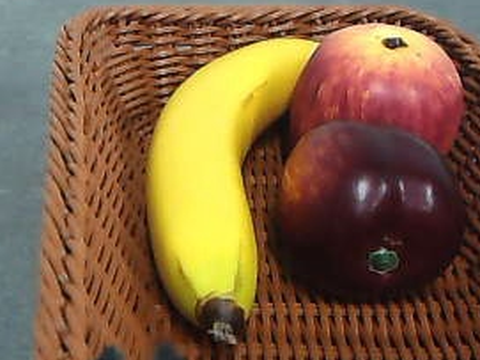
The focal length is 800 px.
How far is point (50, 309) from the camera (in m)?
0.208
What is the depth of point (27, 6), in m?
0.564
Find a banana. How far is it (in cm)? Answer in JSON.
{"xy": [202, 236], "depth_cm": 27.0}
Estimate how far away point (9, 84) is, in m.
0.459
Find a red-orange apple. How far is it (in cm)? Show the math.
Pixel: (371, 73)
Edges: (297, 82), (460, 90)
Apparent size = √((460 - 297)² + (90 - 82)²) = 163 px
Real size ≈ 6.5 cm
Distance from the camera = focal length × real size / apparent size = 800 × 6.5 / 163 = 31.9 cm
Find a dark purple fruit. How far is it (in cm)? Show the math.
Pixel: (371, 206)
Edges: (281, 199), (464, 222)
Apparent size = √((464 - 281)² + (222 - 199)²) = 184 px
Real size ≈ 6.2 cm
Distance from the camera = focal length × real size / apparent size = 800 × 6.2 / 184 = 27.0 cm
